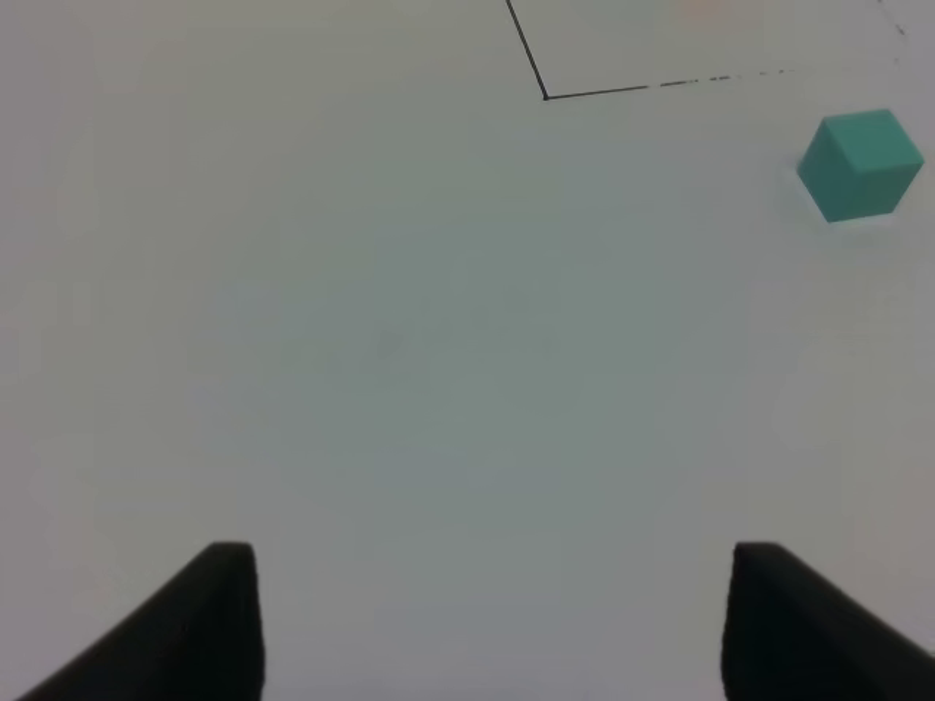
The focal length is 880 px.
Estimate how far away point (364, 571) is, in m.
0.357
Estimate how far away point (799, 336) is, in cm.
44.1
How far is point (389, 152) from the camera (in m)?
0.502
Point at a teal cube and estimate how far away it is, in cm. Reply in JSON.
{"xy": [861, 164], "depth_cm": 46.2}
